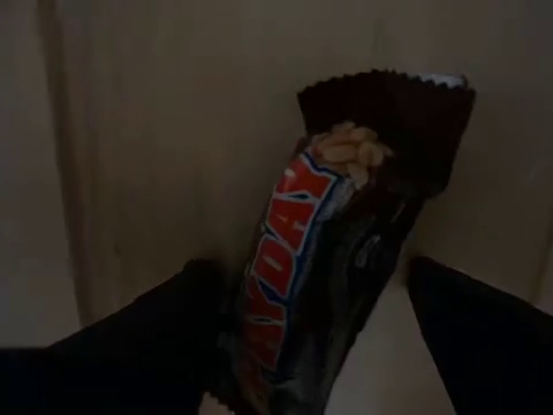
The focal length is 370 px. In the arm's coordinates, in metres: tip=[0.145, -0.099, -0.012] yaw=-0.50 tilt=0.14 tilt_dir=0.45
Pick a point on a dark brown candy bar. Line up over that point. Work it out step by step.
Dark brown candy bar: pixel (338, 219)
Spot straight below the gripper: (322, 275)
Gap right in the picture ≈ -0.001 m
Gap up in the picture ≈ 0.023 m
Picture right, in the arm's axes = (cos(yaw), sin(yaw)) = (cos(-0.50), sin(-0.50)) = (0.878, -0.479)
Picture up, in the arm's axes = (-sin(yaw), cos(yaw)) = (0.479, 0.878)
Move = gap right × picture right + gap up × picture up = -0.001 × (0.878, -0.479) + 0.023 × (0.479, 0.878) = (0.010, 0.021) m
New position = tip + move = (0.145, -0.099) + (0.010, 0.021) = (0.155, -0.078) m
Distance to move = √(0.010² + 0.021²) = 0.023 m
Lined up already (within 0.02 m)? 0.023 ≥ 0.02, so no
